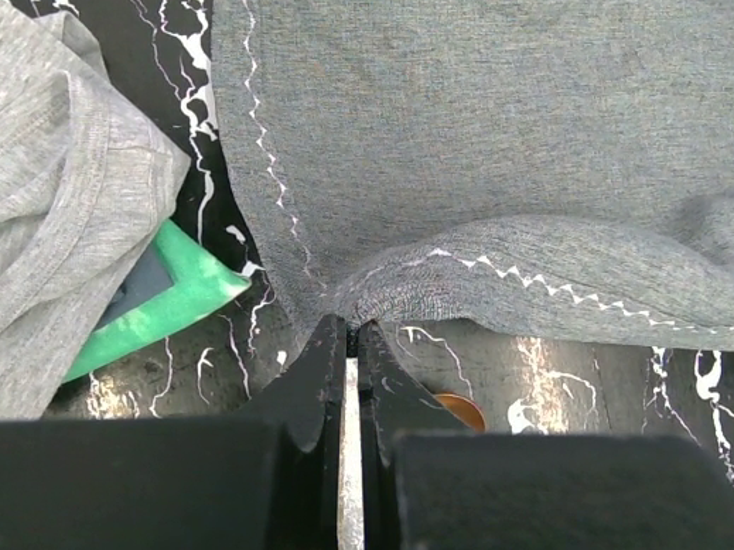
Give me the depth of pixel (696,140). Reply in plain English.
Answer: From where the picture was taken, pixel (696,140) is about 34.8 centimeters away.
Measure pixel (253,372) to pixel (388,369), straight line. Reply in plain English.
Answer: Pixel (253,372) and pixel (388,369) sit about 19.2 centimeters from each other.
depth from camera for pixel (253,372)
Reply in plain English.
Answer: The distance between the lens and pixel (253,372) is 28.4 centimeters.
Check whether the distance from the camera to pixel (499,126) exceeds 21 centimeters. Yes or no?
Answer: Yes.
